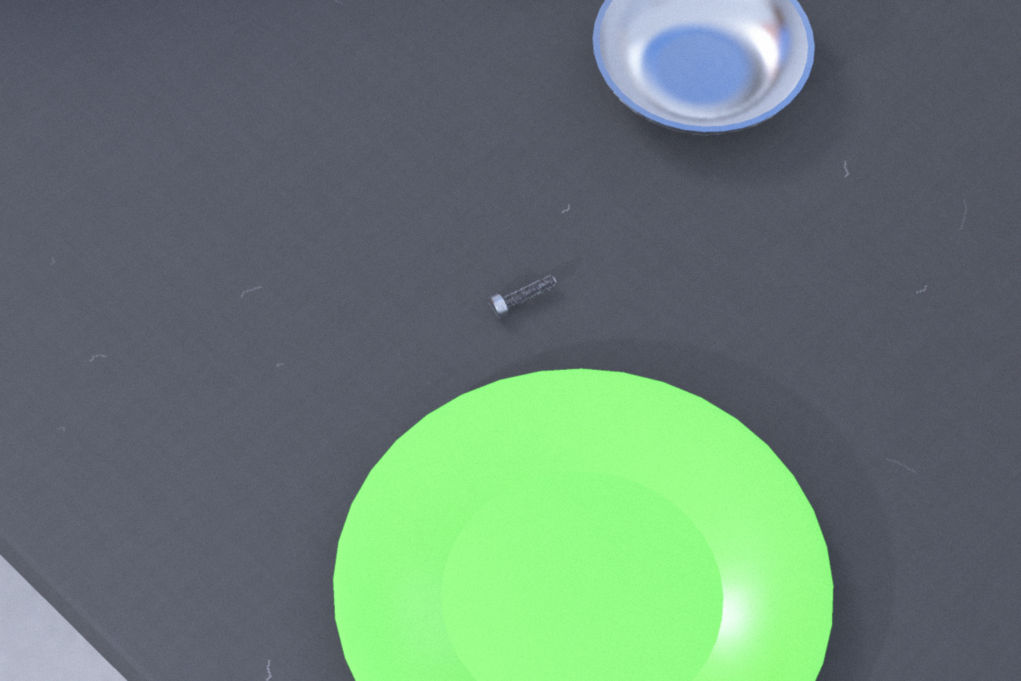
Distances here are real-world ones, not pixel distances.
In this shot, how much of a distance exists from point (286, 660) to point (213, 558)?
0.183 ft

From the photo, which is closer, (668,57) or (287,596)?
(287,596)

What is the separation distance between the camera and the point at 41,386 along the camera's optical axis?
1.139 meters

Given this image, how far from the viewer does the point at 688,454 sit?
111.4 cm

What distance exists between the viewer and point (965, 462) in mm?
1126

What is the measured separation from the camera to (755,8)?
1239 millimetres

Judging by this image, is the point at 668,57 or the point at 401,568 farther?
the point at 668,57

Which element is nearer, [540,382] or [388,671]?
[388,671]

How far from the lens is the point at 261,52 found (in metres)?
1.235

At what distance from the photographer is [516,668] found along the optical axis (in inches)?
42.07

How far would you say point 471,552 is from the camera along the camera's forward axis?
1096 millimetres

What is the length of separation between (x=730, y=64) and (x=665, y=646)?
0.975 feet

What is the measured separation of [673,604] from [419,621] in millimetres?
104

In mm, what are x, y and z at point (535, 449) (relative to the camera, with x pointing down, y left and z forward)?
(46, -11, 1117)

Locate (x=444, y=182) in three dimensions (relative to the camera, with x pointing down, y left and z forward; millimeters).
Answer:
(-71, 30, 1198)

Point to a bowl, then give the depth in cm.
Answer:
(704, 60), 123.1 cm

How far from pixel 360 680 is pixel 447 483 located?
3.84 inches

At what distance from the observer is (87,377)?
3.745 ft
